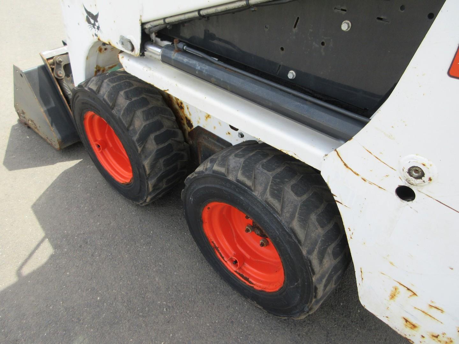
How long is the orange wheel rim at pixel [243, 247]? (Unit: feet)
1.5
how long is the tire sidewall at pixel [276, 233]
(Unit: feet)
2.1
Please compare the bucket attachment at pixel [44, 105] and the tire sidewall at pixel [276, 233] and say which is nearer to the camera.
tire sidewall
Let me check the distance from the tire sidewall at pixel [276, 233] to the black rubber tire at pixel [279, 218]. (Unit: feet)
0.2
